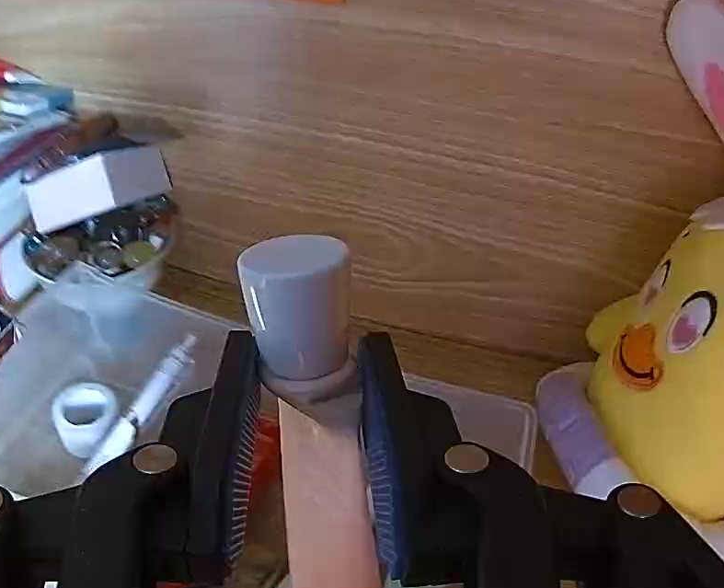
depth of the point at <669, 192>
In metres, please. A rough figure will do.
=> 0.30m
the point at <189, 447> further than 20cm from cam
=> Nope
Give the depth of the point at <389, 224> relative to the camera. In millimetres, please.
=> 358mm
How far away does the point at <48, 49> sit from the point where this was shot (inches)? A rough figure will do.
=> 13in
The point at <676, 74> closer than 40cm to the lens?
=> Yep
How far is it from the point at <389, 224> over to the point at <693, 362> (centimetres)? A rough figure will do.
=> 21cm
